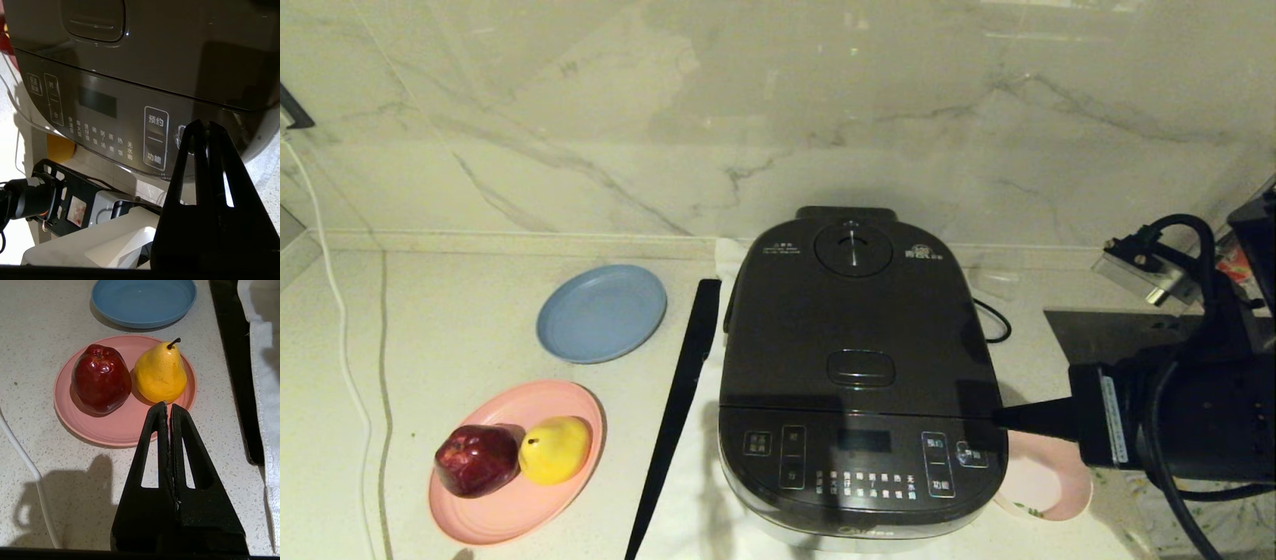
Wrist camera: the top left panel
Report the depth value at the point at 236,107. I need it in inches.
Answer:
4.7 in
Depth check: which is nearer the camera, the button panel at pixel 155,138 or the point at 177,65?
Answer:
the point at 177,65
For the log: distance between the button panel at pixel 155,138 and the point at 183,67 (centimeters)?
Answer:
5.5 cm
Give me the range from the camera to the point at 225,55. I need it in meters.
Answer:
0.113 m
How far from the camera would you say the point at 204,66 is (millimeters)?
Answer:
123 mm
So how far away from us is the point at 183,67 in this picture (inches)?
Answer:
5.3 in
